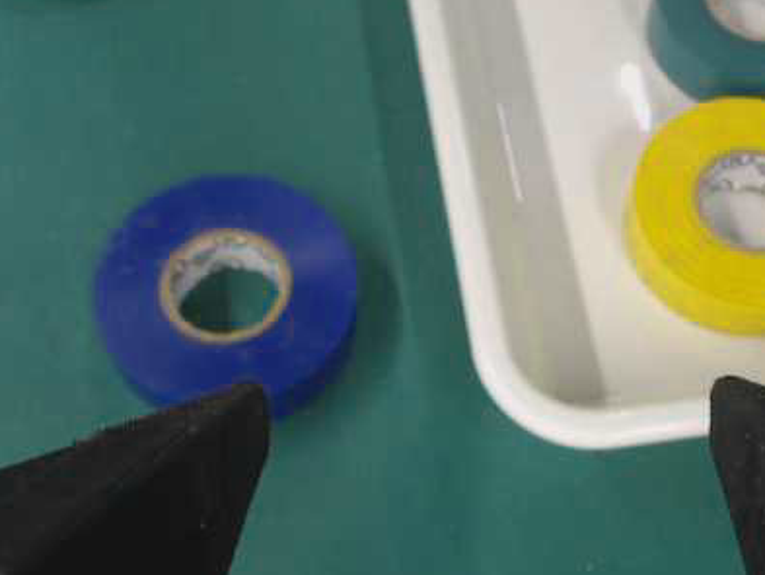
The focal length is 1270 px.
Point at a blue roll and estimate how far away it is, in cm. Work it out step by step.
Pixel: (207, 225)
Opposite edges: (96, 279), (355, 305)
Size in the image = √((355 - 96)² + (305 - 279)²) = 260 px
Real size ≈ 7.3 cm
Distance from the camera = focal length · real size / size in the image = 1270 · 7.3 / 260 = 35.7 cm
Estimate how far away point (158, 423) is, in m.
0.132
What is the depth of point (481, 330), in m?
0.336
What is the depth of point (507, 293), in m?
0.358
